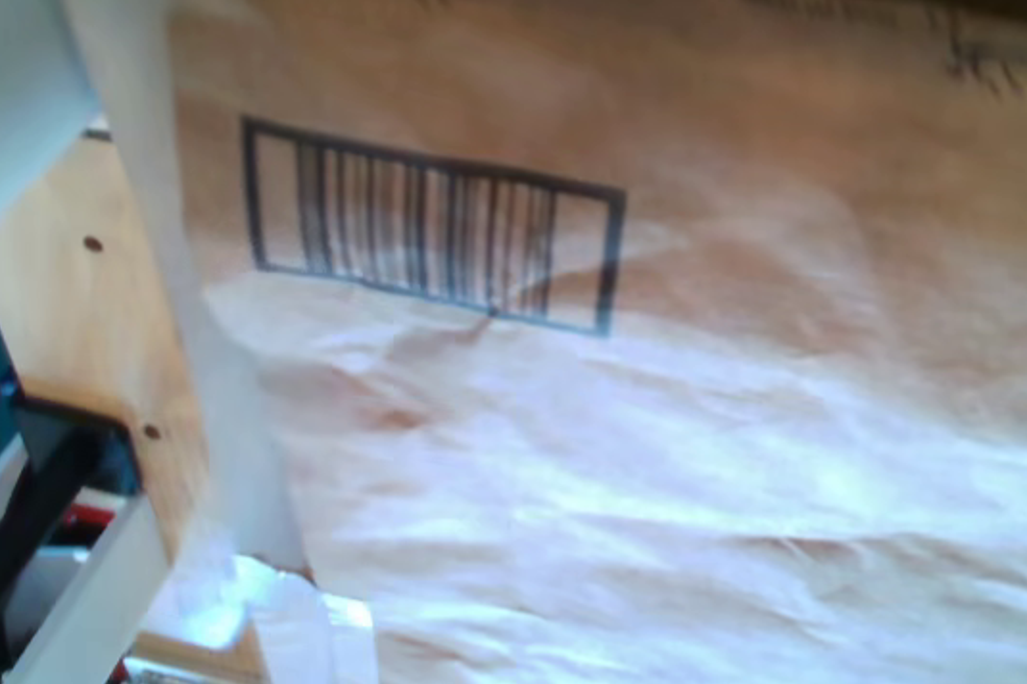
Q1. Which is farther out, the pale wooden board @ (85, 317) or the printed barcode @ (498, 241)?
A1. The pale wooden board sits farther back.

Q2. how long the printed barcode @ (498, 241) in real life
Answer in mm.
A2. Roughly 76 mm at its longest.

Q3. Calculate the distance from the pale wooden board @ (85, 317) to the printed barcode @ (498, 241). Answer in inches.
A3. Roughly 11.2 in in a straight line.

